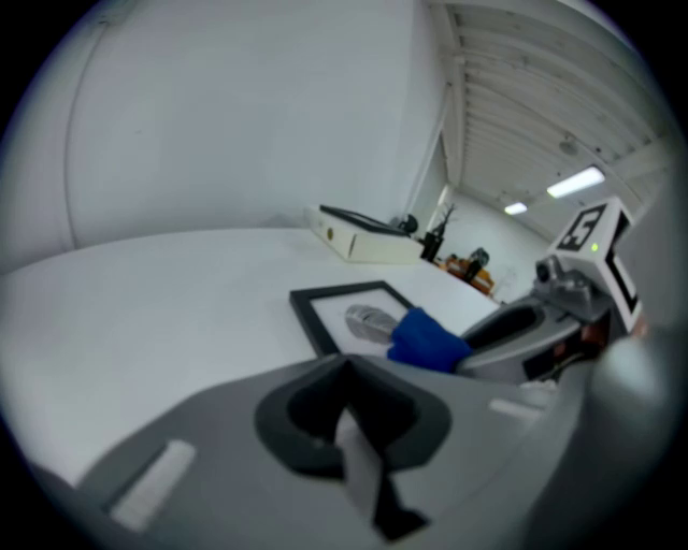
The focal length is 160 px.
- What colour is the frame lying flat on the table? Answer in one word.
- Black
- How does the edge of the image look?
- The corners are black because of the round, wide-angle fisheye view.
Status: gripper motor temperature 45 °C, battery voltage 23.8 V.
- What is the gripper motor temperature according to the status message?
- The gripper motor temperature is 45 °C.
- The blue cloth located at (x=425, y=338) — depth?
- That's 11.4 centimetres.
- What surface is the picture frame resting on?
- A plain white table
